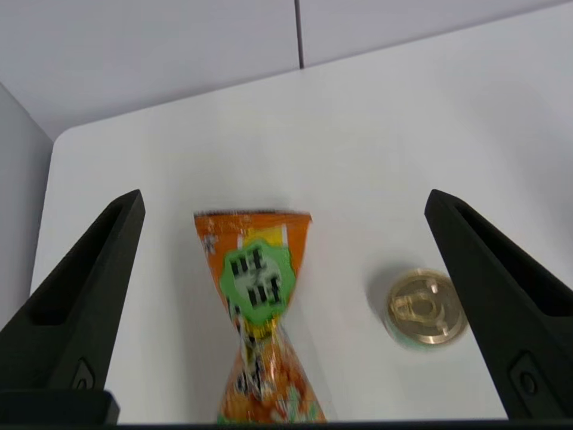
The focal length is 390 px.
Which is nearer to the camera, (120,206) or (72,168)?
(120,206)

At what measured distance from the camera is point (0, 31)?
0.413m

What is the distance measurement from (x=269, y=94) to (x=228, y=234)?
0.918 feet

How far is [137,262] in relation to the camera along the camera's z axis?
1.344 feet

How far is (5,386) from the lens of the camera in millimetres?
58

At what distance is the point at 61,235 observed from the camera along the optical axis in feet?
1.441

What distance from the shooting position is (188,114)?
527 mm

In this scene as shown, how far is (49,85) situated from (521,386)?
0.575 m

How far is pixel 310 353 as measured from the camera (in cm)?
34.4

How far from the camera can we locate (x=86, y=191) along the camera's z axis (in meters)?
0.471

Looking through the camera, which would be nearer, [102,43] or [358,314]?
[358,314]

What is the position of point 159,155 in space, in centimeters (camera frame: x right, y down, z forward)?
(-16.6, -7.7, 49.2)

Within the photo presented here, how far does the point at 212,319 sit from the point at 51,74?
1.234ft

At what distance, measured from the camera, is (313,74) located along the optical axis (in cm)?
54.6

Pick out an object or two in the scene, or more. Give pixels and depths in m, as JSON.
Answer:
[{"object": "tin", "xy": [425, 307], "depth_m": 0.325}, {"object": "packet", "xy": [258, 304], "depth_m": 0.296}]

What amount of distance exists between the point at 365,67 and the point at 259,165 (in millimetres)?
217

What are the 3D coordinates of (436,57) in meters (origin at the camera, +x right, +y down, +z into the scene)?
(0.204, -0.215, 0.540)

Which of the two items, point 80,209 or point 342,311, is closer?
point 342,311
